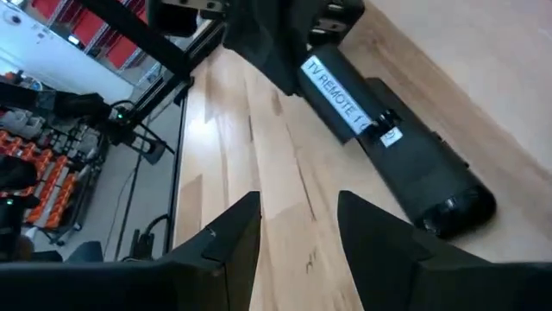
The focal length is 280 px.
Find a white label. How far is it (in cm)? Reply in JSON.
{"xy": [330, 87], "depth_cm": 17.4}
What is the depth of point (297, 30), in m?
0.208
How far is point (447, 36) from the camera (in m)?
0.214
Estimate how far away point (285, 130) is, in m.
0.289
